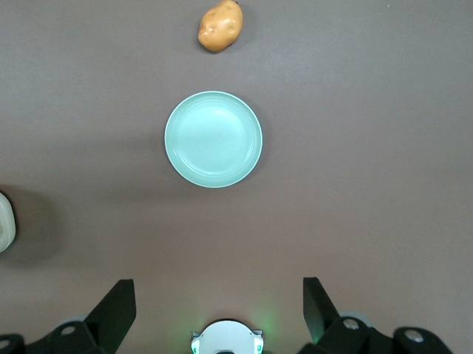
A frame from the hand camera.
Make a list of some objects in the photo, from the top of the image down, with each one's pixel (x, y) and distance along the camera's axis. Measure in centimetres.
1. yellow potato: [221, 26], 49.5 cm
2. turquoise plate: [213, 139], 59.3 cm
3. white plastic object: [7, 226], 60.4 cm

